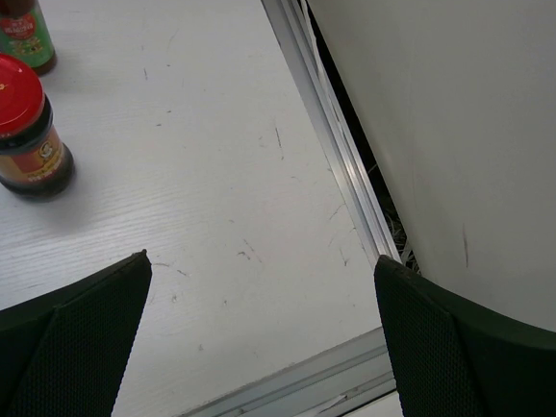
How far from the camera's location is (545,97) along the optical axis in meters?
0.327

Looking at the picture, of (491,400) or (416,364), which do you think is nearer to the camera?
(491,400)

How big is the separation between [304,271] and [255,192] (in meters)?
0.107

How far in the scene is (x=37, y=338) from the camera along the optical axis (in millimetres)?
80

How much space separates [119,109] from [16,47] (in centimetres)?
10.5

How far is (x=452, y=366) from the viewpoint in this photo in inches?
3.28

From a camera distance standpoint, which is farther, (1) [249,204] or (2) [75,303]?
(1) [249,204]

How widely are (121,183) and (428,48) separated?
14.62 inches

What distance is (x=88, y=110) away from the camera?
16.25 inches

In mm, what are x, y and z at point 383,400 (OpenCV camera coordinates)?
(113, 206, 395)

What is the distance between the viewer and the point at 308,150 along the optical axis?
1.584 ft

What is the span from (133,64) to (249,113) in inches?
5.82

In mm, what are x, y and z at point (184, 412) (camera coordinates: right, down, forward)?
(-88, 192, 344)

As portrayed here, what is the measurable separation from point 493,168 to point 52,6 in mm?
525

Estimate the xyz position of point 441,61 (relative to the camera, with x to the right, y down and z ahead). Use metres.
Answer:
(0.180, -0.162, 0.419)

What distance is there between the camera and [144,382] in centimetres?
34.2

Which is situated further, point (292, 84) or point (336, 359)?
point (292, 84)

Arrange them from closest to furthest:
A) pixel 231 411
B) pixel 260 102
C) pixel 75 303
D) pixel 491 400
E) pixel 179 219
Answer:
pixel 491 400 → pixel 75 303 → pixel 231 411 → pixel 179 219 → pixel 260 102

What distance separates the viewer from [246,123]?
469 mm

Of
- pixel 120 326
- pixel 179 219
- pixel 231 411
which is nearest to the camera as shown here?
pixel 120 326

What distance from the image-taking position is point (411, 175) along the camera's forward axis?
497 mm

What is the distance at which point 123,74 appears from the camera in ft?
1.445

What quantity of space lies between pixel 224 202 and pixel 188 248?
67mm
